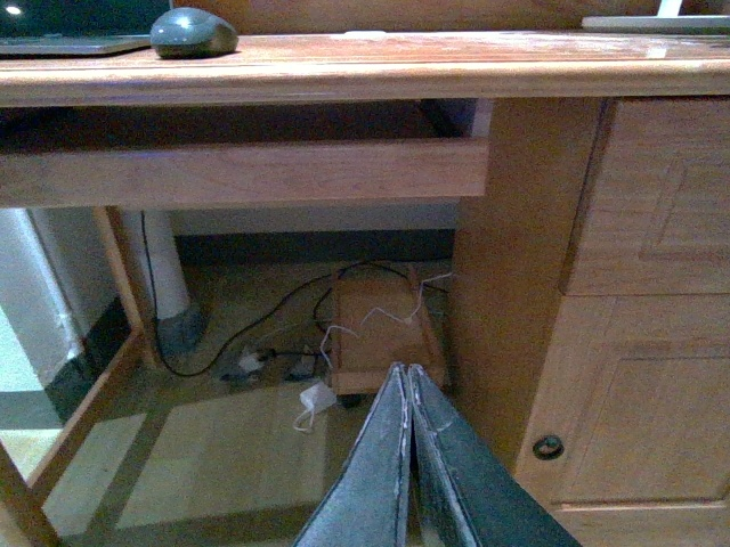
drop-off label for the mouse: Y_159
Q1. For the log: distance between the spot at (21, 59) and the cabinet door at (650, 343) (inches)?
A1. 28.0 inches

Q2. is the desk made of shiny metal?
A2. no, the desk is made of light brown wood.

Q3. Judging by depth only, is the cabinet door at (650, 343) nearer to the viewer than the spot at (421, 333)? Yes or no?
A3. Yes

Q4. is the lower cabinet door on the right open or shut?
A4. shut

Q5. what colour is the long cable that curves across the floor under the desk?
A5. black

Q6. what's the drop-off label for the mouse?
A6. it's Y_159

